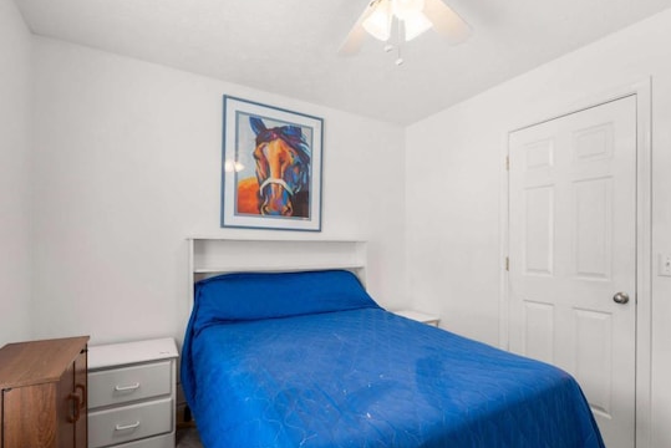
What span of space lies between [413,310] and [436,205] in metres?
1.06

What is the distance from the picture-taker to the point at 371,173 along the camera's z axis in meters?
3.34

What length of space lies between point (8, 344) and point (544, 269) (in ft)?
10.0

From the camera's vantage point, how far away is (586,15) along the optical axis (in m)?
1.80

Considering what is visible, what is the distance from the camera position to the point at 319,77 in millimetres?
2599

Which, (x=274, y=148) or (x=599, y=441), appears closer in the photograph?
(x=599, y=441)

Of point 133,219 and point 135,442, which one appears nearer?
point 135,442

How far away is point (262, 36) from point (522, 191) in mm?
2004

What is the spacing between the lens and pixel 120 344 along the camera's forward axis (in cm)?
225

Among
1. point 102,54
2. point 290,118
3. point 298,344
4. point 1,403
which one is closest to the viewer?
point 1,403

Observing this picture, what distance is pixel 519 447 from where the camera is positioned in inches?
43.7

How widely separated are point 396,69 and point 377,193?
1226 millimetres

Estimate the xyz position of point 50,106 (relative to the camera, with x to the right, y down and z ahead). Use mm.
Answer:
(-1710, -704, 2220)

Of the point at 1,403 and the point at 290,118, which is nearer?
the point at 1,403

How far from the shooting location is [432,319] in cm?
295

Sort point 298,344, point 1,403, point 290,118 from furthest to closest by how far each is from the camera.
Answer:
point 290,118
point 298,344
point 1,403

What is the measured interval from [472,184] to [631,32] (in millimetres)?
1306

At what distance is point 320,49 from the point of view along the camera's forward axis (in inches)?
87.6

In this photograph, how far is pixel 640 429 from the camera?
1.69 metres

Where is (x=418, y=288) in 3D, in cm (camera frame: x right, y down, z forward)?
(83, 64, 330)

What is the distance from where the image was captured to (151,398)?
1.97m

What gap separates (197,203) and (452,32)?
1.98m

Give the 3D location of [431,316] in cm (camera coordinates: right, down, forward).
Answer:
(89, 86, 305)
